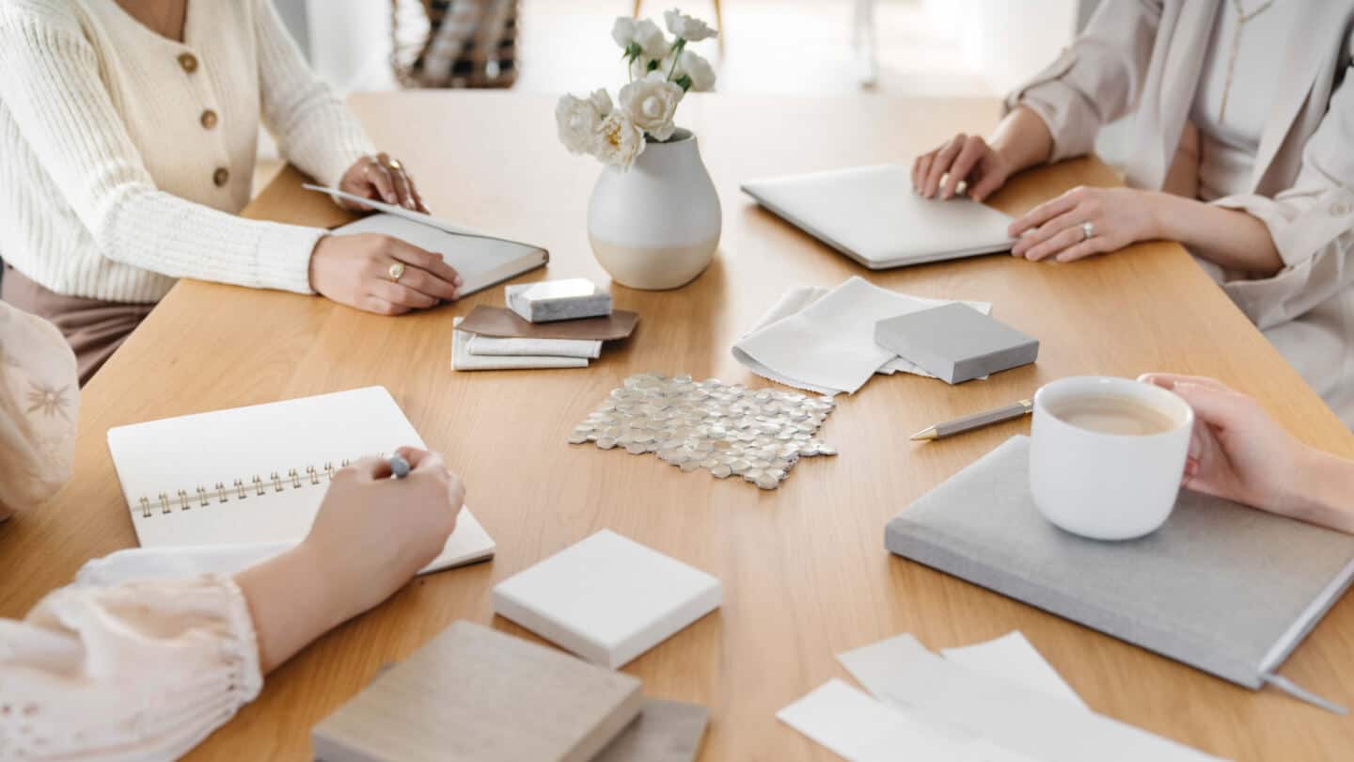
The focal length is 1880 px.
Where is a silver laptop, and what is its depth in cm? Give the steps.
Location: (883, 215)
Edge pixels: (742, 186), (1010, 240)
Apparent size = sqrt((1010 - 742)^2 + (240 - 186)^2) = 273 px
Physical size ≈ 25.1 cm
Distance = focal length * physical size / apparent size = 1880 * 25.1 / 273 = 172.8 cm
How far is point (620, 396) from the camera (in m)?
1.387
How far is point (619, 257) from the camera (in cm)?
155.6
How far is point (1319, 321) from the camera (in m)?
1.770
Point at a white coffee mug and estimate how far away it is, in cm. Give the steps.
Location: (1107, 461)
Edge pixels: (1030, 457), (1184, 467)
Apparent size = sqrt((1184 - 1030)^2 + (467 - 457)^2) = 154 px
Physical size ≈ 9.5 cm
Distance = focal length * physical size / apparent size = 1880 * 9.5 / 154 = 116.0 cm
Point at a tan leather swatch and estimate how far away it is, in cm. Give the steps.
Location: (548, 329)
Edge pixels: (461, 323), (634, 328)
Apparent size = sqrt((634 - 461)^2 + (328 - 323)^2) = 173 px
Physical size ≈ 13.6 cm
Distance = focal length * physical size / apparent size = 1880 * 13.6 / 173 = 147.8 cm
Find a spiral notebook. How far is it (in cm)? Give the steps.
Location: (263, 470)
Edge pixels: (119, 473), (466, 509)
Apparent size = sqrt((466 - 119)^2 + (509 - 473)^2) = 349 px
Physical size ≈ 23.9 cm
Distance = focal length * physical size / apparent size = 1880 * 23.9 / 349 = 128.7 cm
